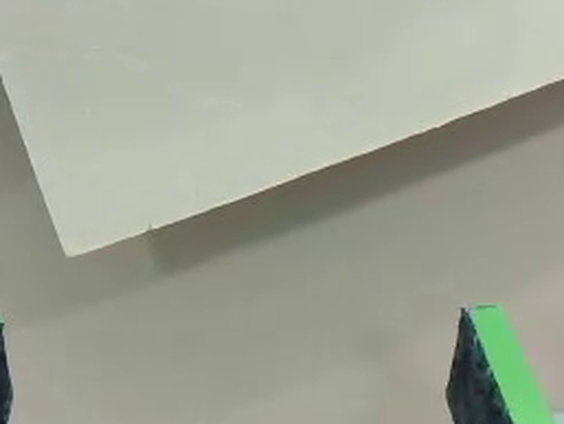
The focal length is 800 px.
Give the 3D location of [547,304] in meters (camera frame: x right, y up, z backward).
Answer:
(0.144, -0.052, -0.412)

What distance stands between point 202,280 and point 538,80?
18.8cm

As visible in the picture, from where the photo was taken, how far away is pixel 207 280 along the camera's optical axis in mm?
393

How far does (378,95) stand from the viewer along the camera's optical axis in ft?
1.066

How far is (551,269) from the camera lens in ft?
1.357

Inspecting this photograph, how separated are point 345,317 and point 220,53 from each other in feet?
0.513

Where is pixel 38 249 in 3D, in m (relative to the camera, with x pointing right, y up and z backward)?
(-0.122, -0.020, -0.384)

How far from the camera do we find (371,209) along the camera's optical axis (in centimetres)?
40.5

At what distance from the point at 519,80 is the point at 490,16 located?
3.1 centimetres

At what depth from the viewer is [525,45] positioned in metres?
0.335

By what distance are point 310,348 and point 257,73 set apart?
0.492 feet

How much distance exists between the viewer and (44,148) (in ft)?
1.004

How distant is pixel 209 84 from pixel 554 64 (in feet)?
0.509

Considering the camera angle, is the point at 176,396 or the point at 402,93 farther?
the point at 176,396

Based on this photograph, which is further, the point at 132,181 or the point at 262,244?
the point at 262,244

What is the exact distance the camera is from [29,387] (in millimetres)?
379

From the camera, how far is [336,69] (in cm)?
32.1

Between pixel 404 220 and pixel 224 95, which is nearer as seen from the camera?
pixel 224 95

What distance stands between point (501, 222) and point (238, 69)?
178mm

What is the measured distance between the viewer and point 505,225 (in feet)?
1.352

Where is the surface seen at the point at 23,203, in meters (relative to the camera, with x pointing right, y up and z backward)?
(-0.130, 0.003, -0.385)
